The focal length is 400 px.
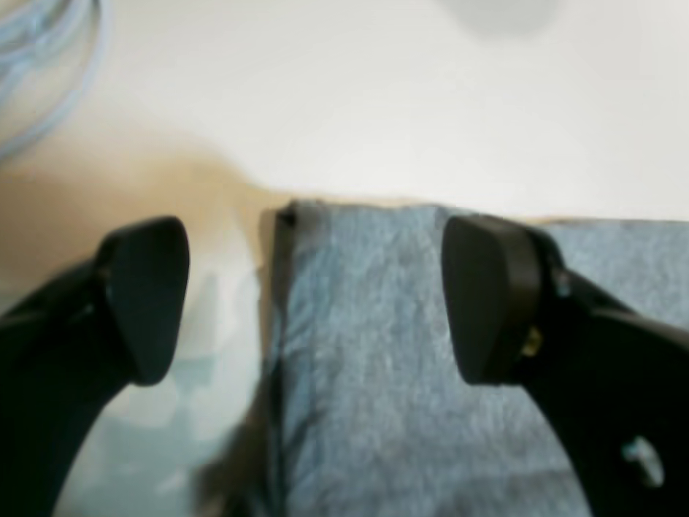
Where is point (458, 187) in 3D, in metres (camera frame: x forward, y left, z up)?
(0.200, -0.056, 0.035)

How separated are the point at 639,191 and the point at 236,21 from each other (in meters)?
0.230

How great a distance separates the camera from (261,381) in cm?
17.3

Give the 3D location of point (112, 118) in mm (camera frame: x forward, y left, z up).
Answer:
(165, 100, 60)

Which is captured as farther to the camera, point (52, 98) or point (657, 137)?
point (657, 137)

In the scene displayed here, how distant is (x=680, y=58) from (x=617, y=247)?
120mm

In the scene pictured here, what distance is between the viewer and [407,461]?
188mm

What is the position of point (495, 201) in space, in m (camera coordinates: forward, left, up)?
(0.205, -0.075, 0.028)

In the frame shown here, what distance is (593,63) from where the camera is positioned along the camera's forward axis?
0.222 meters

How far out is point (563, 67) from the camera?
0.711 ft

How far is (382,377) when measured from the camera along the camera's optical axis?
18.7cm

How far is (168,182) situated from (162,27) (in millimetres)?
69

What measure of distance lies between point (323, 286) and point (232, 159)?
0.070m

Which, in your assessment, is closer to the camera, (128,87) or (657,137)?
(128,87)

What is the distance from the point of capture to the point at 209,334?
0.169m

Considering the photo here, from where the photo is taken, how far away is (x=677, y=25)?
23.8 centimetres

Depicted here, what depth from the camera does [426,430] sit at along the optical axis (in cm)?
19.1

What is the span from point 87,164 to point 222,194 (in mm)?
57

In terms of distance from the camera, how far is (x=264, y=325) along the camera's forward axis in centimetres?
17.4

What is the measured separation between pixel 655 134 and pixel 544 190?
0.082 m
